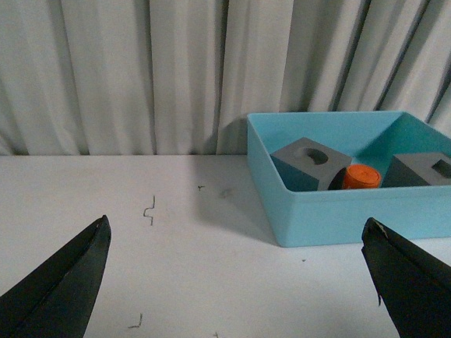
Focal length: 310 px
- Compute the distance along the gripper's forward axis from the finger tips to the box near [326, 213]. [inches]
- about 8.8 in
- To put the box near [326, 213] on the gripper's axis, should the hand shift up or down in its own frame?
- down
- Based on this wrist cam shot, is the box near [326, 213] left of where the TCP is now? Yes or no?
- no
